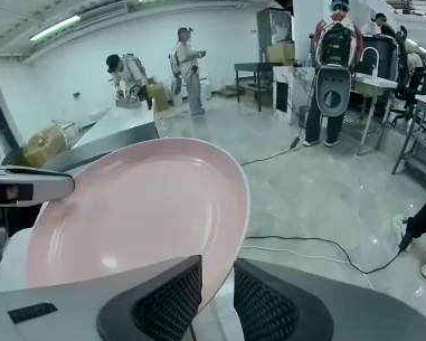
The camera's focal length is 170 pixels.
which one closer to camera, the plate near (140,212) or point (108,92)?
Answer: Going with the plate near (140,212).
Point (277,203) or point (151,159), which one's closer?
Answer: Point (151,159) is closer.
Depth-wise, which is further back, point (286,114) or point (73,251)?
Answer: Point (286,114).
Depth reading at point (182,122), in meters?
Answer: It's about 3.10 metres away.
